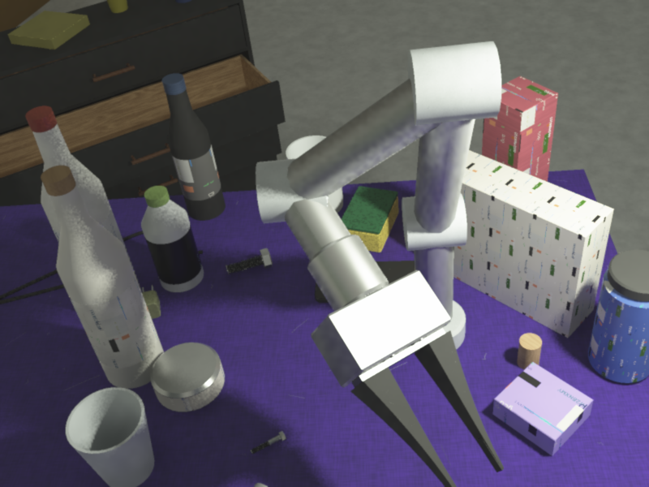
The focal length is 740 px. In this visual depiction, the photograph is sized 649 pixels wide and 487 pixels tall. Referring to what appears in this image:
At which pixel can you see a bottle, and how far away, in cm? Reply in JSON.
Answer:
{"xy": [192, 153], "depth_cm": 107.0}

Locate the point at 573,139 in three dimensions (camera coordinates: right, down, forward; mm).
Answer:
(928, -388, 2747)

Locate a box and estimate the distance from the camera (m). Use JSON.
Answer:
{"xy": [531, 243], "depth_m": 0.861}

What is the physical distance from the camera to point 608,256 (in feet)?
3.291

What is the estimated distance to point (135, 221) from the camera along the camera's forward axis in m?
1.167

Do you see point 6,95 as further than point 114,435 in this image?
Yes

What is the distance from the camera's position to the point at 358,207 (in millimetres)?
1073

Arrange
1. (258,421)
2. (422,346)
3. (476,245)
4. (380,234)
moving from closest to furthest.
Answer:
(422,346) < (258,421) < (476,245) < (380,234)

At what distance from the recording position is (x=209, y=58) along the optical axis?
218.1 cm

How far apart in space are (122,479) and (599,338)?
0.545m

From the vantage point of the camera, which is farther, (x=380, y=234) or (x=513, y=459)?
(x=380, y=234)

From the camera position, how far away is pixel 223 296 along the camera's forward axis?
102.1 cm

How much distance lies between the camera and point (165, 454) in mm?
838

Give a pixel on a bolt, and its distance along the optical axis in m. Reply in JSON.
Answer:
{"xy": [269, 442], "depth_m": 0.828}

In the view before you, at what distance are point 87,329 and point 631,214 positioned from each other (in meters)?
2.012

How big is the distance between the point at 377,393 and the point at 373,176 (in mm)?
2116

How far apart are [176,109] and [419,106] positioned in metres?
0.566

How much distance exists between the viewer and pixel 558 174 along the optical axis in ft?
3.772

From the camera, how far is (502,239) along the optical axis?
2.930 feet

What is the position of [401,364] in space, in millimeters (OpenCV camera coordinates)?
(94, 147, 901)
